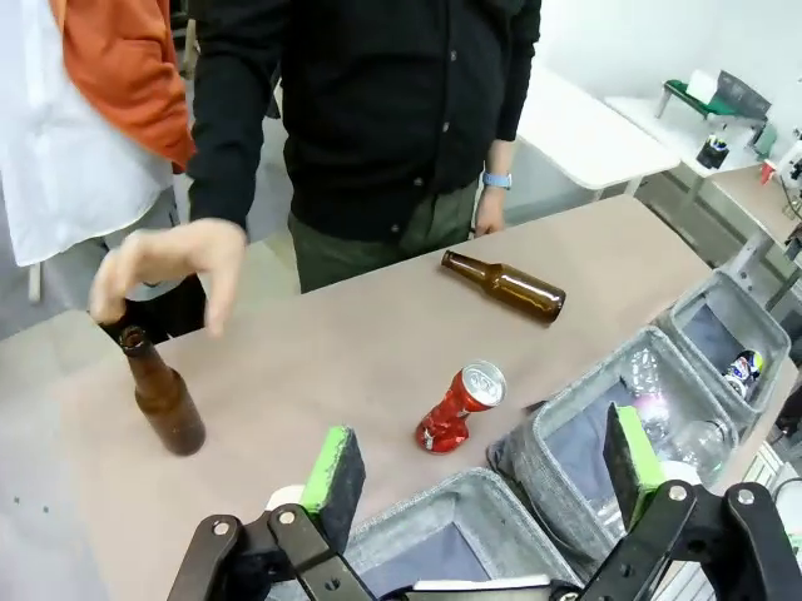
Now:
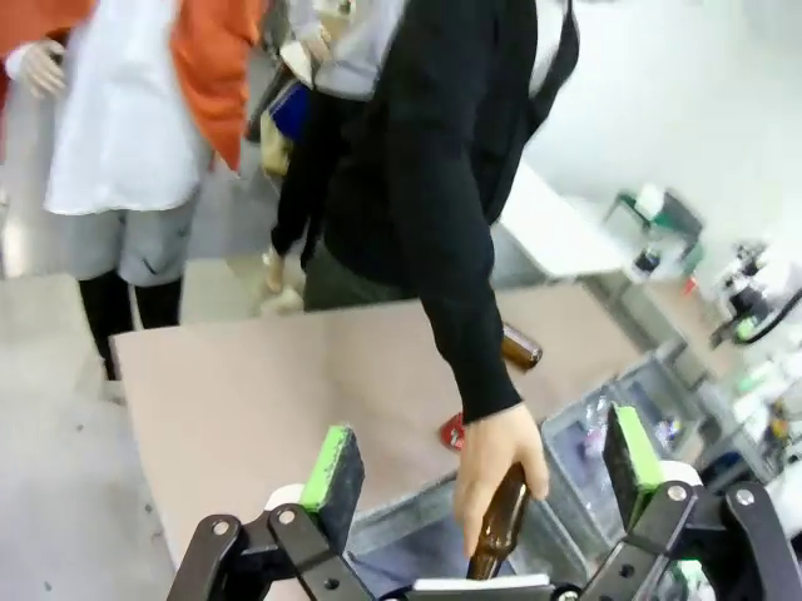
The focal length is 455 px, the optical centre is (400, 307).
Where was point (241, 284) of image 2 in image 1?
[282, 264]
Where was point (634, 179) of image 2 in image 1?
[685, 65]
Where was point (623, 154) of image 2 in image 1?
[666, 40]
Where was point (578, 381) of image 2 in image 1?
[626, 322]
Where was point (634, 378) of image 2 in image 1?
[702, 302]
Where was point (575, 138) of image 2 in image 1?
[608, 31]
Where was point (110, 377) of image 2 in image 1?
hidden
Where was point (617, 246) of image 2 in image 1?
[676, 140]
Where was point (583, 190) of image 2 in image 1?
[632, 86]
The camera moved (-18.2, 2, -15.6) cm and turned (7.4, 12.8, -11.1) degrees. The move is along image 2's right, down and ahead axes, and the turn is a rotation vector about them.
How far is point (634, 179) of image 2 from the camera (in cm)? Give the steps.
Match in image 1: (685, 65)
Lens distortion: too large to triangulate
Depth ≈ 295.2 cm
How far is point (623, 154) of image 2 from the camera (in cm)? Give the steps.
Match in image 1: (666, 40)
Lens distortion: too large to triangulate
Depth ≈ 269.5 cm
